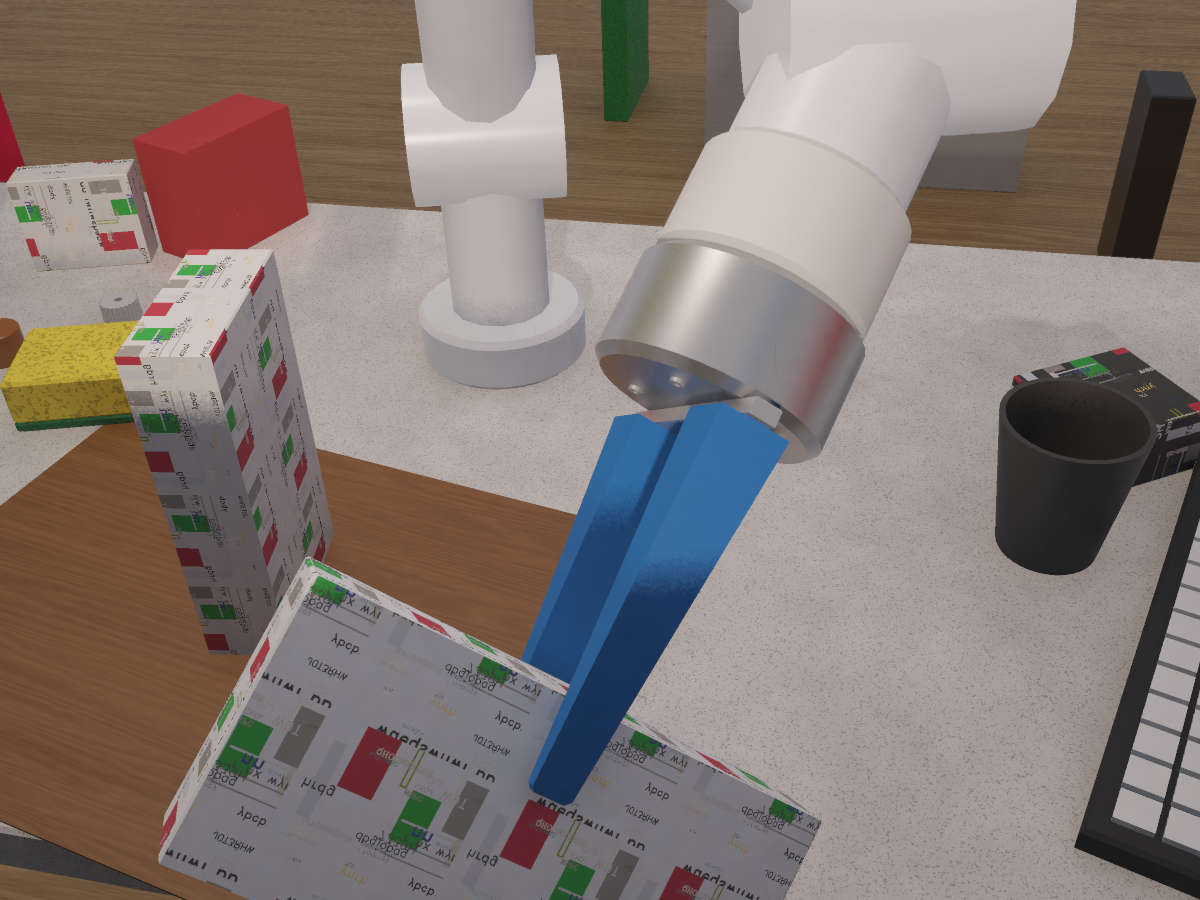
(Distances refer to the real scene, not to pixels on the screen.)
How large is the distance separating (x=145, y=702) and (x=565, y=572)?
27.2 centimetres

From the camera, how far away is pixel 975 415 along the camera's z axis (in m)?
0.717

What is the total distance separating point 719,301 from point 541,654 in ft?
0.408

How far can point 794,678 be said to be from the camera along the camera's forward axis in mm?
555

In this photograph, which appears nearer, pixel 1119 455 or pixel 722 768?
pixel 722 768

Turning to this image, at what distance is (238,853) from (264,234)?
69.4 cm

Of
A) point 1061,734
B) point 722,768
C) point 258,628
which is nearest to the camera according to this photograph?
point 722,768

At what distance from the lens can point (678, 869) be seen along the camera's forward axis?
0.351 metres

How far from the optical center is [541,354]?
74.4cm

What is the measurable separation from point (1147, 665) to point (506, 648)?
292 millimetres

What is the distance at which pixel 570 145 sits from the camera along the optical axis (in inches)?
135.33

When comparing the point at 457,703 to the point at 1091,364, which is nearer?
the point at 457,703

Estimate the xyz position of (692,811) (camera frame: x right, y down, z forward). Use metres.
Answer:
(0.027, 0.106, 0.351)

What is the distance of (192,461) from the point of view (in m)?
0.505

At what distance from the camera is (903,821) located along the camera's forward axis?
0.492 meters

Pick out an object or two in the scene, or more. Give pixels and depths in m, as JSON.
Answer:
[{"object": "box", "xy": [83, 214], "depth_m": 0.877}, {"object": "gear", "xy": [120, 307], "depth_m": 0.824}]

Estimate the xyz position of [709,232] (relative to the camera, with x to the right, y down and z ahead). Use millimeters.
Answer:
(32, -64, 355)

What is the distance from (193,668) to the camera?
1.870 ft
